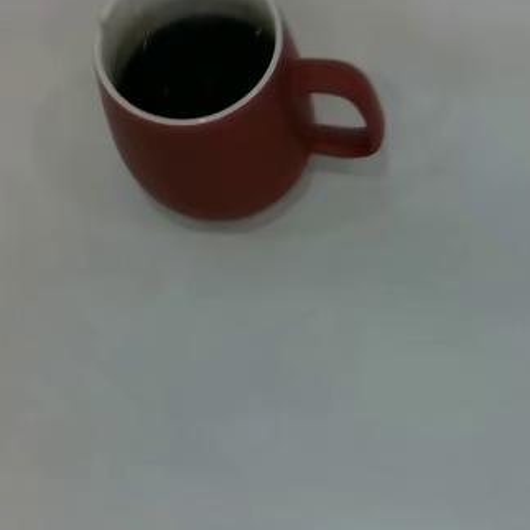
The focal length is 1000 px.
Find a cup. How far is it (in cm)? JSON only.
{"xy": [219, 165], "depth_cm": 45.3}
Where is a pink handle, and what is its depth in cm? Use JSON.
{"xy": [333, 78], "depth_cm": 45.8}
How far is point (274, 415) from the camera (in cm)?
47.2
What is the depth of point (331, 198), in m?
0.51
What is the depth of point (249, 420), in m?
0.47
